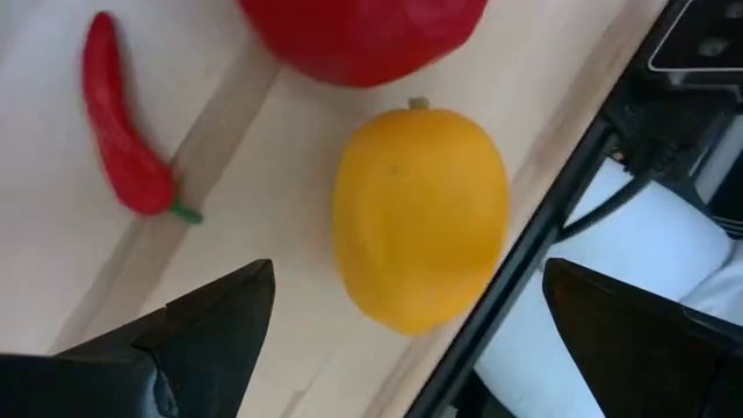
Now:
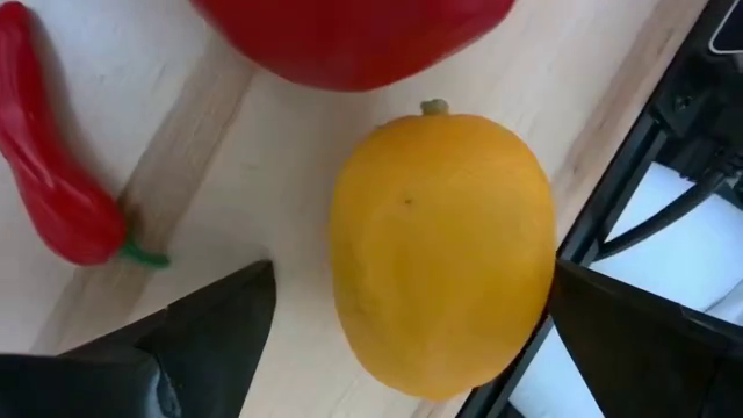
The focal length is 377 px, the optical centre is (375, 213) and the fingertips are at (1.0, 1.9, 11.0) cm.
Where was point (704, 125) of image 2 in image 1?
[643, 129]
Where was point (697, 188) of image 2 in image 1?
[635, 181]
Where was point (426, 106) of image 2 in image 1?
[412, 102]
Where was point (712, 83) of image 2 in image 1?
[650, 95]
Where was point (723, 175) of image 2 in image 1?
[655, 171]
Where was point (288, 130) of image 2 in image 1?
[302, 118]
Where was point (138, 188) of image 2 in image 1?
[183, 159]
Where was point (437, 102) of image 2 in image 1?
[421, 99]
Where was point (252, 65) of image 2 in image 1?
[277, 65]
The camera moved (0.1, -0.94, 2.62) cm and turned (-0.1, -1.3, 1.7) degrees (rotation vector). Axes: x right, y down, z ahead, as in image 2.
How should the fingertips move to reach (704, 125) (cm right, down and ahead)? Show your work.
Same point in image 1: (643, 129)
Lens distortion: small
With the camera's turn undone = (643, 129) rotated by (0.1, 1.3, -1.7) degrees = (654, 119)
Parallax in x = 654 - 704 = -50 px
Pixels from centre = 654 - 375 = 279 px
Depth = (focal length × move right - pixels from centre × move ahead) / parallax = (377 × 0.1 - 279 × 2.62) / (-50) = (37.7 - 730.98) / (-50) = -693.28 / (-50) = 13.9 cm
Right of the camera ≈ 12.3 cm
Down from the camera ≈ -3.3 cm
From the fingertips = (right, down, depth) - fingertips = (12.3, -3.3, 13.9) - (1.0, 1.9, 11.0) = (11.3, -5.2, 2.9) cm
Would closing now pinch that exact spot? no
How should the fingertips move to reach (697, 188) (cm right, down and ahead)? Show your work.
Same point in image 1: (635, 181)
Lens distortion: small
With the camera's turn undone = (635, 181) rotated by (0.1, 1.3, -1.7) degrees = (647, 172)
Parallax in x = 647 - 697 = -50 px
Pixels from centre = 647 - 375 = 272 px
Depth = (focal length × move right - pixels from centre × move ahead) / parallax = (377 × 0.1 - 272 × 2.62) / (-50) = (37.7 - 712.64) / (-50) = -674.94 / (-50) = 13.5 cm
Right of the camera ≈ 11.7 cm
Down from the camera ≈ -0.9 cm
From the fingertips = (right, down, depth) - fingertips = (11.7, -0.9, 13.5) - (1.0, 1.9, 11.0) = (10.7, -2.8, 2.5) cm
Would closing now pinch that exact spot? no
